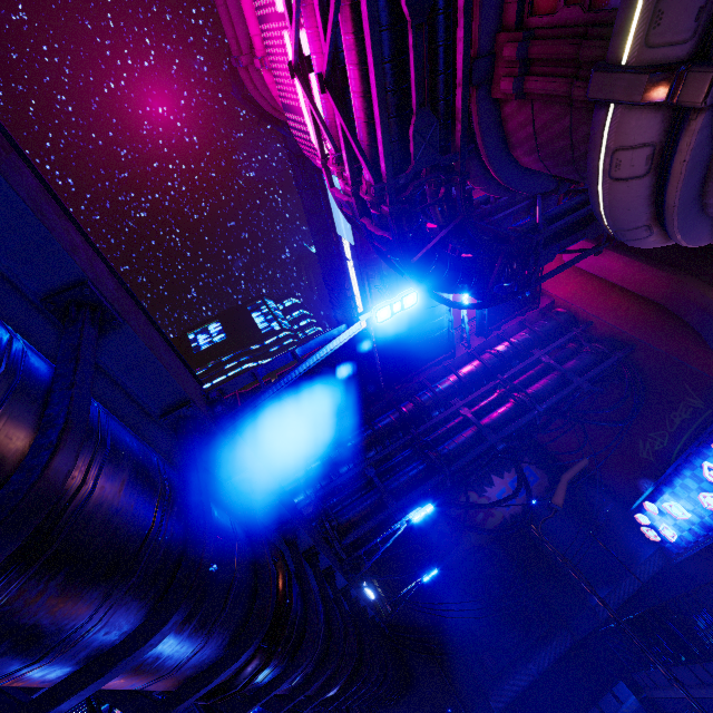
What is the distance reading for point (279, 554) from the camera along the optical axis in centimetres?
498

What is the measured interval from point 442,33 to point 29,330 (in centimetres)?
913

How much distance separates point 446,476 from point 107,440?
13579 millimetres

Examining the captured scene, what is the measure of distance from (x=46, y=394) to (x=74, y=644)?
1.63 metres

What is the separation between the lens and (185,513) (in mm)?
3051

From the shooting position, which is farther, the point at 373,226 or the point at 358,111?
the point at 373,226

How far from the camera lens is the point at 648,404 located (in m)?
17.7

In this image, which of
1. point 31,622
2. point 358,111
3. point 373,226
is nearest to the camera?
point 31,622

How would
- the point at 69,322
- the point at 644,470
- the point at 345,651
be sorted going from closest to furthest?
the point at 69,322
the point at 345,651
the point at 644,470

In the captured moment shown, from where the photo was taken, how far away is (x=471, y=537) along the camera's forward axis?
2488 cm

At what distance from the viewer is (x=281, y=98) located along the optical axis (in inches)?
626

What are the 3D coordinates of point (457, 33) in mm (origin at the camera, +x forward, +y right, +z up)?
(7352, 2079, 6651)

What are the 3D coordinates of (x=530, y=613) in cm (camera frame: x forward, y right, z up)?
(1997, 977, -1438)

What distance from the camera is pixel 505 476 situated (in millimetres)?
27328

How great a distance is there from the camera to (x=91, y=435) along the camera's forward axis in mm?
2268

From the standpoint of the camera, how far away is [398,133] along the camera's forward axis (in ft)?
27.1

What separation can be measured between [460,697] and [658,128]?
24.2 meters

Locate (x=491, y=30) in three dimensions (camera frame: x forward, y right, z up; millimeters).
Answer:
(7754, 2944, 7088)

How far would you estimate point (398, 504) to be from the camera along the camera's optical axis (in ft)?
44.9

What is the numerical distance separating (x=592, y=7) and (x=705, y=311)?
13.4m

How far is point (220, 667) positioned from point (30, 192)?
4.40 m

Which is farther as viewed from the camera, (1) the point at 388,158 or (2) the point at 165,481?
(1) the point at 388,158

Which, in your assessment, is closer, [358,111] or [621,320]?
[358,111]
